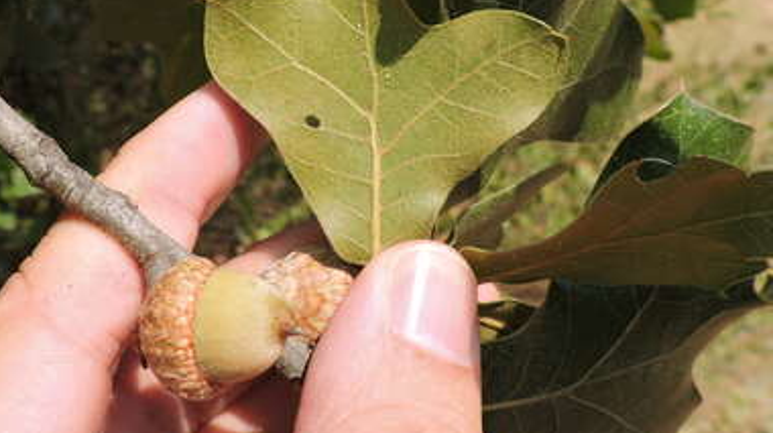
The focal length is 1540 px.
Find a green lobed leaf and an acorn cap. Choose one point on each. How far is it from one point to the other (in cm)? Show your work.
Green lobed leaf: pixel (377, 90), depth ≈ 18.3 cm
Acorn cap: pixel (175, 330), depth ≈ 17.8 cm
Offset in the image plane ≈ 3.7 cm
Depth offset = 18.3 - 17.8 = 0.5 cm
Distance = √(offset in the image plane² + depth offset²) = √(3.7² + 0.5²) = 3.7 cm
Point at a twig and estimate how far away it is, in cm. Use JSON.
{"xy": [29, 139], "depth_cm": 17.8}
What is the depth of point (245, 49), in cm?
18.6
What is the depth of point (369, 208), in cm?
18.6
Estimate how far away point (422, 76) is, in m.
0.18
